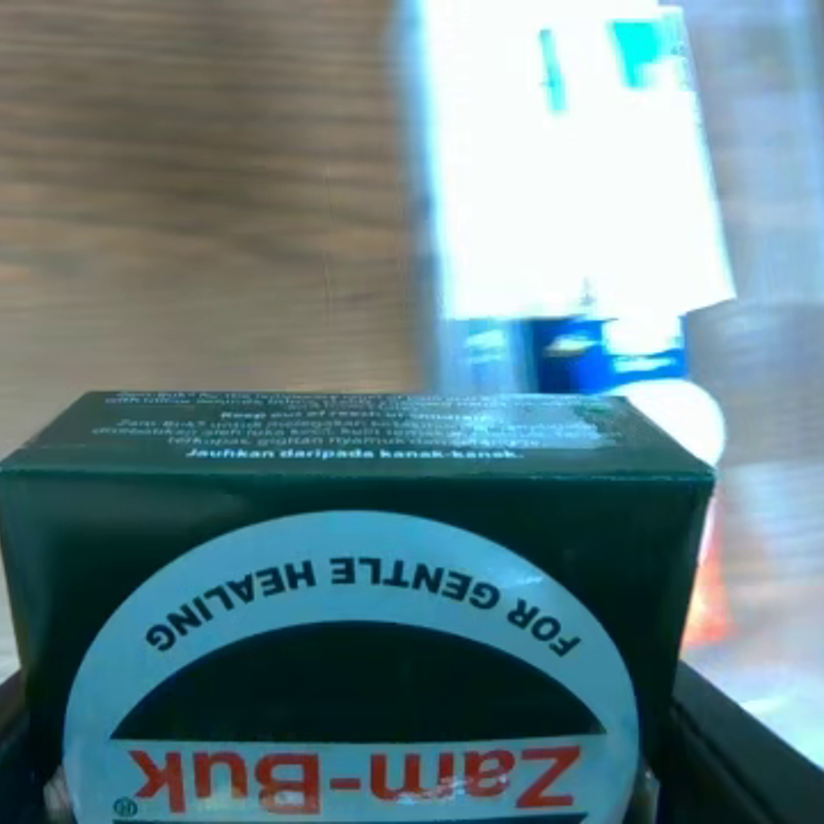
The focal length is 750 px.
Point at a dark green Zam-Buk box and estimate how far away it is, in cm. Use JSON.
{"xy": [351, 584], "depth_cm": 6.5}
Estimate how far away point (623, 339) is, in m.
0.301
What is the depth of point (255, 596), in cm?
6.5
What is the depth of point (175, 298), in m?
0.298
